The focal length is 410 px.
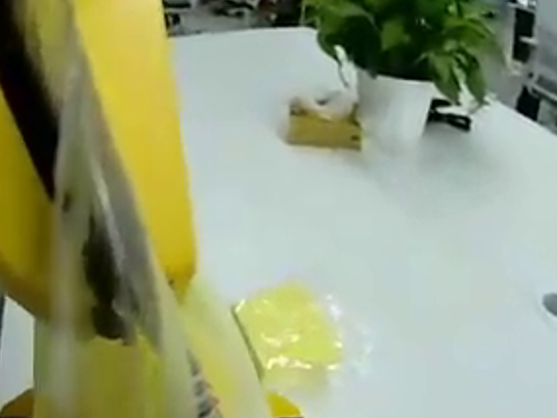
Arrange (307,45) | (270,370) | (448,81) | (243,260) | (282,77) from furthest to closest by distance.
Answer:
(307,45) → (282,77) → (448,81) → (243,260) → (270,370)

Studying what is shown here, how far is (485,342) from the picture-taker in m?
0.377

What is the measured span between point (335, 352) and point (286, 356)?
0.041m

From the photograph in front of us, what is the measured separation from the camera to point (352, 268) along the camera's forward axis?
1.524ft

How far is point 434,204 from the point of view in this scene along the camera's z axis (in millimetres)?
588

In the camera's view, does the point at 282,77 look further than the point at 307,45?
No

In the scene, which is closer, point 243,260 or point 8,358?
point 8,358

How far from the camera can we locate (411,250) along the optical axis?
49.6 centimetres

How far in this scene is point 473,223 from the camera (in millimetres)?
551

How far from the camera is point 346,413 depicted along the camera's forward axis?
0.312 m

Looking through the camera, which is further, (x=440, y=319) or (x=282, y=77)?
(x=282, y=77)

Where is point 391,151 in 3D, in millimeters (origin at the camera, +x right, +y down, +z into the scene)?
(209, -100, 724)

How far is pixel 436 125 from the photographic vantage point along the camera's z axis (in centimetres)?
84.7

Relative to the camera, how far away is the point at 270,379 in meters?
0.305

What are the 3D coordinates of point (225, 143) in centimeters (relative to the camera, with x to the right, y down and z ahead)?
(-9.1, -11.5, 71.7)

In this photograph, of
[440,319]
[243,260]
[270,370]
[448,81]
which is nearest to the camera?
[270,370]

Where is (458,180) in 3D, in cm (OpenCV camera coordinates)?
(30.9, -4.4, 65.1)

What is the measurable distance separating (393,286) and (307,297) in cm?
12.7

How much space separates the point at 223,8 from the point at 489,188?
533.7cm

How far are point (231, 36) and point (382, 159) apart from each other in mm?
1213

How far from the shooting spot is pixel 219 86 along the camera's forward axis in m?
1.004

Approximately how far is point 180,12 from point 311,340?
218.59 inches

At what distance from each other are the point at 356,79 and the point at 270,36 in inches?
42.41
